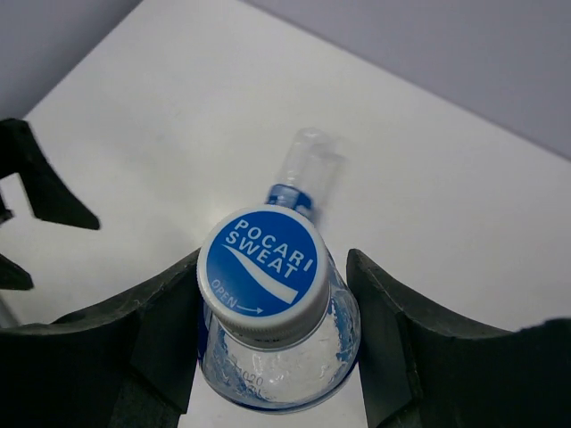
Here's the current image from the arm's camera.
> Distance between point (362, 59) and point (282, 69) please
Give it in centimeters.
Approx. 14.2 cm
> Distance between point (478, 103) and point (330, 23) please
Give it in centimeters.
Approx. 27.2 cm
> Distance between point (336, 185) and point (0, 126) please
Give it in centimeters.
Approx. 39.8 cm
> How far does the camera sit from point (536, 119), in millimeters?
Approx. 455 mm
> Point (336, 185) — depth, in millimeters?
Approx. 532 mm
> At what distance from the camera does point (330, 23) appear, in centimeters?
Approx. 58.1 cm
